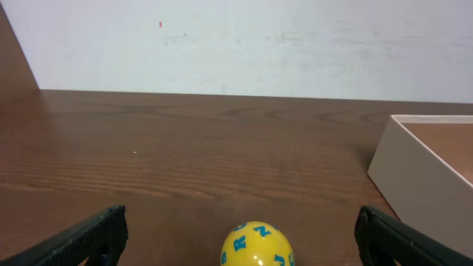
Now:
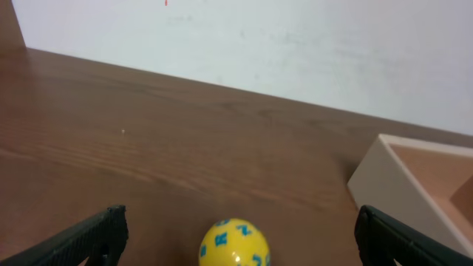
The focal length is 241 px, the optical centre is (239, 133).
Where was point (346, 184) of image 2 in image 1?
[367, 172]
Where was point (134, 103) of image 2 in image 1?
[143, 124]
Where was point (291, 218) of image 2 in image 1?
[313, 214]
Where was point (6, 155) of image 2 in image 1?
[28, 190]
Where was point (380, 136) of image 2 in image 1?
[393, 117]
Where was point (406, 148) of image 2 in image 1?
[423, 124]
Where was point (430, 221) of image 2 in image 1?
[462, 196]
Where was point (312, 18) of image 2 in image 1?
[304, 13]
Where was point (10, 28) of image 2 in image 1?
[24, 74]
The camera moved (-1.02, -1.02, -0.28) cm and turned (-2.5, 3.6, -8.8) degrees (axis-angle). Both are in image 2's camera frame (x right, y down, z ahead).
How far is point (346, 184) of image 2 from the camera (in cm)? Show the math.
Same point in image 1: (367, 172)
Lens distortion: small
Corrected for the turn = (367, 172) rotated by (2.5, -3.6, 8.8) degrees = (341, 178)
Disparity in y = 178 - 184 = -6 px, too small to triangulate
Depth by eye ≈ 38.9 cm
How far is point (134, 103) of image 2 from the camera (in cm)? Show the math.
Same point in image 1: (143, 124)
Lens distortion: small
Corrected for the turn = (143, 124) rotated by (2.5, -3.6, 8.8) degrees = (128, 97)
Disparity in x = 128 - 134 = -6 px, too small to triangulate
Depth by eye ≈ 46.7 cm
